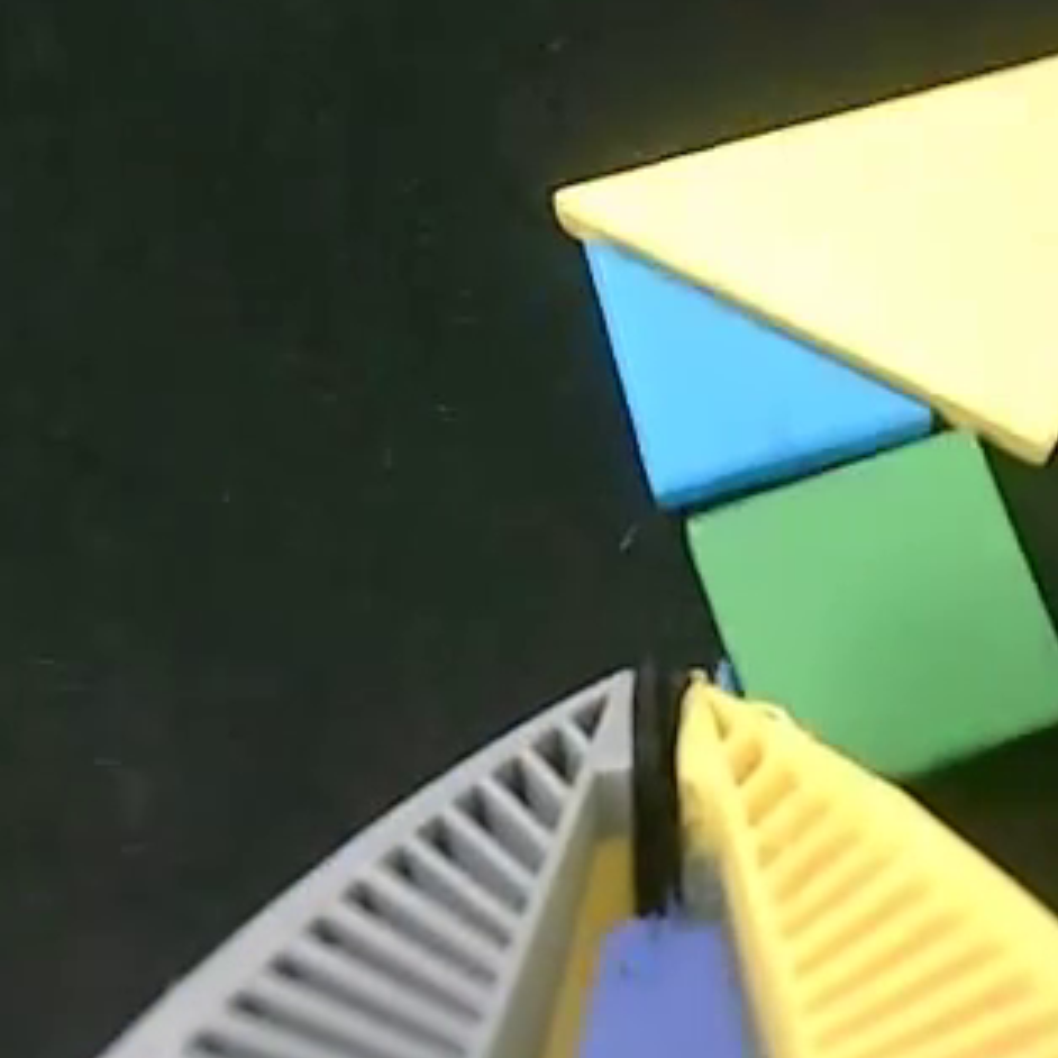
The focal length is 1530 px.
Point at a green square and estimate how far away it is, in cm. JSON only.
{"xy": [877, 604], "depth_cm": 17.1}
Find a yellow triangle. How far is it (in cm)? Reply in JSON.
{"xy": [958, 234], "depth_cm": 18.6}
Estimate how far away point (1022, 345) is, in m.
0.181
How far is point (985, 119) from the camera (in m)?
0.190
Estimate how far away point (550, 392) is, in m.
0.191
